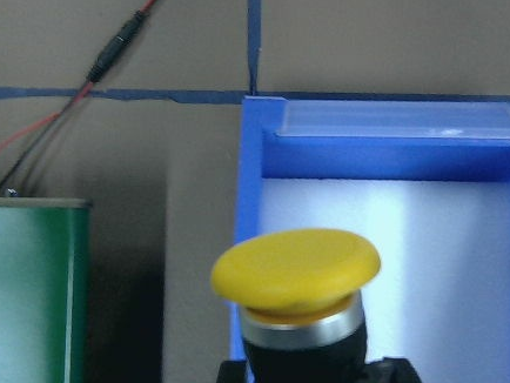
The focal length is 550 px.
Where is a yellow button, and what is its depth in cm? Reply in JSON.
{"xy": [296, 271], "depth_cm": 13.0}
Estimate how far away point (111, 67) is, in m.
0.392
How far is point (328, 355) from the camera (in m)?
0.127
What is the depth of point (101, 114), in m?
0.391
